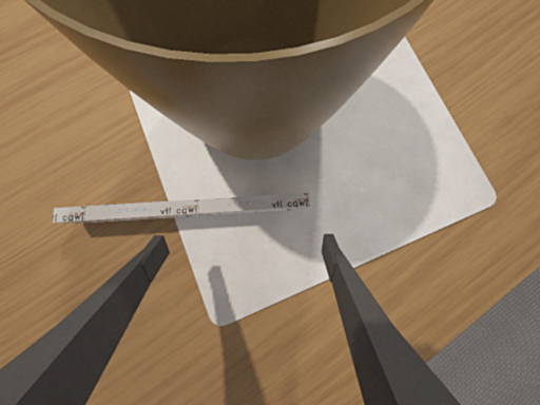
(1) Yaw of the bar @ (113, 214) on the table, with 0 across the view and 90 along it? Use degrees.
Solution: About 4°.
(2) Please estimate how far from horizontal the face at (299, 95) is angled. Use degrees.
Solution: About 85°.
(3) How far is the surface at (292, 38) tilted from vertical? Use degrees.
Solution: About 14°.
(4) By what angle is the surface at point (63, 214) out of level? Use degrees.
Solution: About 0°.
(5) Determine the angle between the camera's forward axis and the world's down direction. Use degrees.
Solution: About 8°.
